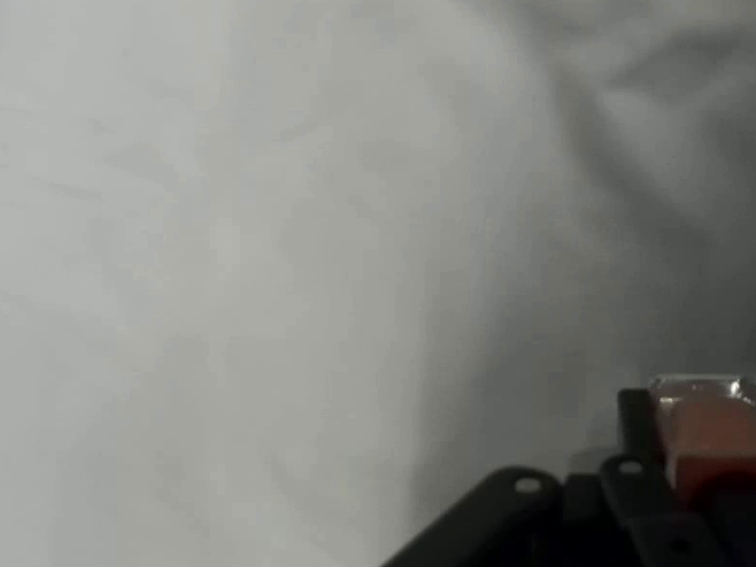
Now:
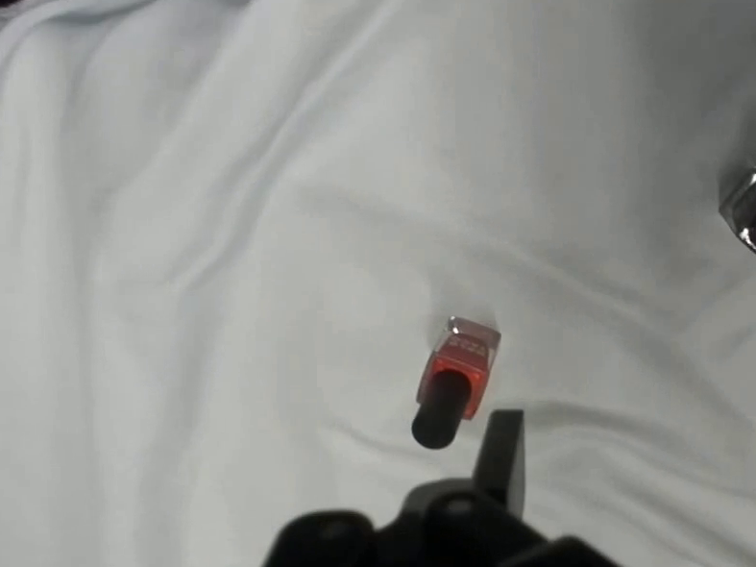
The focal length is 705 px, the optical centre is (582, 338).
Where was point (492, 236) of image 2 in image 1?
out of view
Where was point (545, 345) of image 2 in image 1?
out of view
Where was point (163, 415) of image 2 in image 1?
out of view
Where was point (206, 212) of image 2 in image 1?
out of view
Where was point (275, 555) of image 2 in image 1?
on the gripper
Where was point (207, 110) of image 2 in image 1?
out of view
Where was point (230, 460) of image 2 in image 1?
out of view
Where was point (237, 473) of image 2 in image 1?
out of view
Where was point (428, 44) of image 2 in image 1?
out of view
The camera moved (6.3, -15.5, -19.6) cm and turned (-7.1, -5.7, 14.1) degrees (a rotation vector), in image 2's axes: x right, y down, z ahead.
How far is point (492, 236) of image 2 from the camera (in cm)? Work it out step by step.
Match in image 1: out of view, so can't triangulate
Depth by eye ≈ 32.2 cm
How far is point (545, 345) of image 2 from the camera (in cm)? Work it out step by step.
Match in image 1: out of view, so can't triangulate
Depth by eye ≈ 34.1 cm
